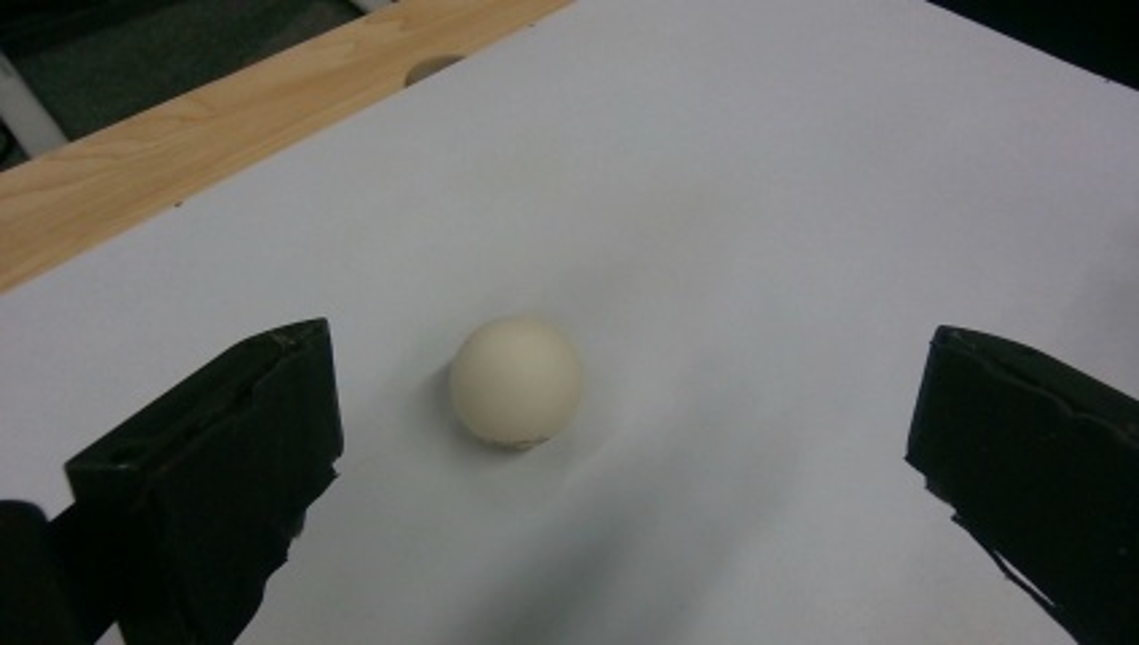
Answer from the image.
Range to the white ball @ x=517, y=380? ~6.5 inches
the white ball @ x=517, y=380 how wide ~1.6 inches
